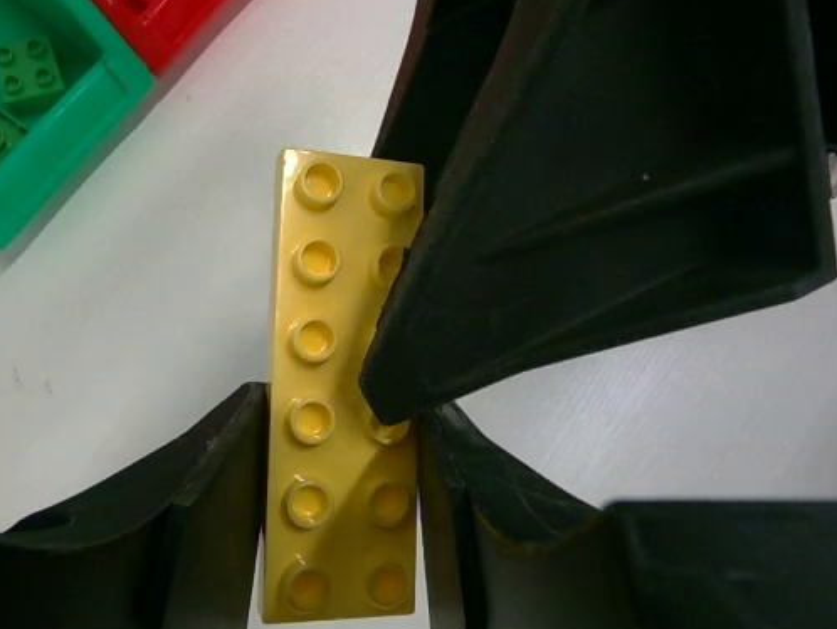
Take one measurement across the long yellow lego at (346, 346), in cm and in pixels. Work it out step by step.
True size ≈ 9.3 cm
Edge pixels: (337, 617), (353, 158)
Size in the image = √((353 - 337)² + (617 - 158)²) = 459 px
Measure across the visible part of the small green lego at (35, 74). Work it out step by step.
True size ≈ 3.1 cm
Edge pixels: (1, 85), (59, 67)
Size in the image = √((59 - 1)² + (85 - 67)²) = 61 px
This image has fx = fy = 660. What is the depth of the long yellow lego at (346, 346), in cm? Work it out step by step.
Depth = focal length × true size / size in the image = 660 × 9.3 / 459 = 13.4 cm
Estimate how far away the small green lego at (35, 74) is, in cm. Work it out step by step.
Depth = focal length × true size / size in the image = 660 × 3.1 / 61 = 33.5 cm
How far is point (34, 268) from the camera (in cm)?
35.4
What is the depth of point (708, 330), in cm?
40.8
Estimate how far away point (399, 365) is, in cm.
11.5
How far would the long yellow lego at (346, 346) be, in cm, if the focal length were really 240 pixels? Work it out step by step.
Depth = focal length × true size / size in the image = 240 × 9.3 / 459 = 4.9 cm
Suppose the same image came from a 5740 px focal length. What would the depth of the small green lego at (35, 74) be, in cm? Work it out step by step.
Depth = focal length × true size / size in the image = 5740 × 3.1 / 61 = 291.7 cm
